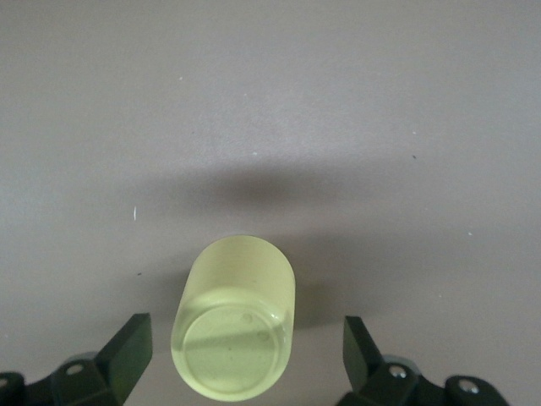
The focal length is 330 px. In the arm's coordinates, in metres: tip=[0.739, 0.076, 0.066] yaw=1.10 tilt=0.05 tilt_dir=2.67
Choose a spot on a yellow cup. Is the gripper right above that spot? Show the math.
Yellow cup: pixel (237, 321)
Spot straight below the gripper: (251, 323)
Error right in the image: about -0.005 m
Error up in the image: about 0.009 m
Image right, in the arm's axes = (cos(yaw), sin(yaw)) = (cos(1.10), sin(1.10)) = (0.454, 0.891)
Image up, in the arm's axes = (-sin(yaw), cos(yaw)) = (-0.891, 0.454)
Move = error right * image right + error up * image up = -0.005 * (0.454, 0.891) + 0.009 * (-0.891, 0.454) = (-0.010, 0.000) m
Target = tip + move = (0.739, 0.076) + (-0.010, 0.000) = (0.729, 0.076) m
Length of the move = sqrt((-0.010)^2 + 0.000^2) = 0.010 m
Lined up (within 0.02 m)? 0.010 < 0.02, so yes
